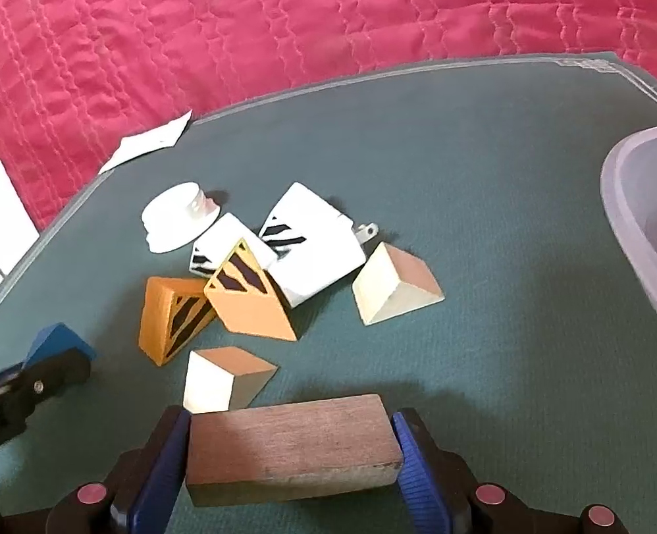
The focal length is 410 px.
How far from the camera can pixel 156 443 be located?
0.09 m

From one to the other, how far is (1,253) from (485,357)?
195.9 centimetres

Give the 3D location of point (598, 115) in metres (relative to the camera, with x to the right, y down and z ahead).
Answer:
(0.239, -0.138, 0.283)

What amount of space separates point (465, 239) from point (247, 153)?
25.3 centimetres

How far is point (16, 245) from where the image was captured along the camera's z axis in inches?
53.02

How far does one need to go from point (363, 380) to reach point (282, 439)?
60 mm

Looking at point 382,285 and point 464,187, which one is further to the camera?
point 464,187

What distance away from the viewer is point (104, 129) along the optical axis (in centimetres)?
62.2

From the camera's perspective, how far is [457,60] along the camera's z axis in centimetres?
46.8

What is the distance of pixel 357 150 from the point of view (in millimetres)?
323

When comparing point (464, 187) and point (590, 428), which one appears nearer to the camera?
point (590, 428)

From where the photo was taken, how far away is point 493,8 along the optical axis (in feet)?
1.39

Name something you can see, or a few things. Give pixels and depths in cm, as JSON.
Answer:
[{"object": "blue block", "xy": [57, 342], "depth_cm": 17.6}, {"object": "brown wooden block", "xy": [291, 451], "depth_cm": 10.2}]

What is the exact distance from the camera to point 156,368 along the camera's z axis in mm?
193

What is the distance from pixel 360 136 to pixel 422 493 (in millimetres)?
310

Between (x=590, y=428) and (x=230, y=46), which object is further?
(x=230, y=46)

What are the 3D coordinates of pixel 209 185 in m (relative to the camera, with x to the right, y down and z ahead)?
(-0.106, -0.075, 0.353)

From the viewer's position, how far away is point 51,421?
0.18 metres
